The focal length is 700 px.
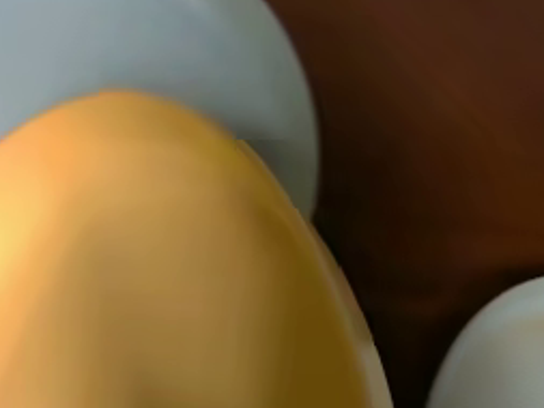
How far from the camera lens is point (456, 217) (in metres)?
0.336

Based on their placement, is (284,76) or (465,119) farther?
(465,119)

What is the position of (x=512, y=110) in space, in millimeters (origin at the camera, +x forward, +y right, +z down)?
(372, 132, -51)

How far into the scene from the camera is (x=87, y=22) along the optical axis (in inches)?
11.16

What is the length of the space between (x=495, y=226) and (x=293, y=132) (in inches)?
4.66

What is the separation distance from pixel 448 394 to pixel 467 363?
1.6 centimetres

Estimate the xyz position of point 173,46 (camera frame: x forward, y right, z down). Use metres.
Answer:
(0.292, -0.038, -0.063)

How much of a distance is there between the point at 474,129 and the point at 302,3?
109mm

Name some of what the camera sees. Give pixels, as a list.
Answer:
- yellow plate [95,400]

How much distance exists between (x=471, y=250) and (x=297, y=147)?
10.3 centimetres

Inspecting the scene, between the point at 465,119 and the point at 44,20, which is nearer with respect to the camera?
the point at 44,20

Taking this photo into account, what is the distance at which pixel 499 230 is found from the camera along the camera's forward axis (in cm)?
34.1

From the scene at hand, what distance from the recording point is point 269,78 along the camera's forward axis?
11.82 inches

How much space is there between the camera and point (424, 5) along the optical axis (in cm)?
37.8

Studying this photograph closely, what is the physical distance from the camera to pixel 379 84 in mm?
351

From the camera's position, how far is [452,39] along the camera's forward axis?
1.233 ft

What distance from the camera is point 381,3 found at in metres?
0.370
